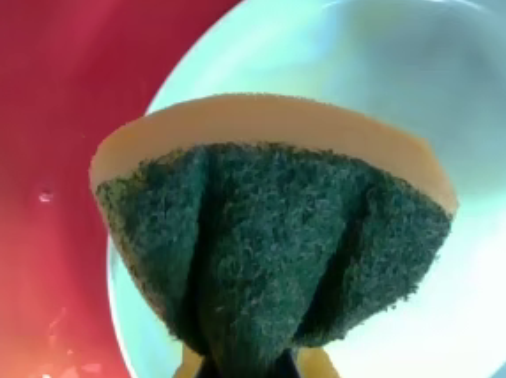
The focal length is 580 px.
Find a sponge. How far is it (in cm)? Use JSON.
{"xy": [276, 202], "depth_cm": 7.8}
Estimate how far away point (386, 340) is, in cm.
20.5
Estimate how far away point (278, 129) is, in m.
0.082
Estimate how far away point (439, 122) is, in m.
0.195
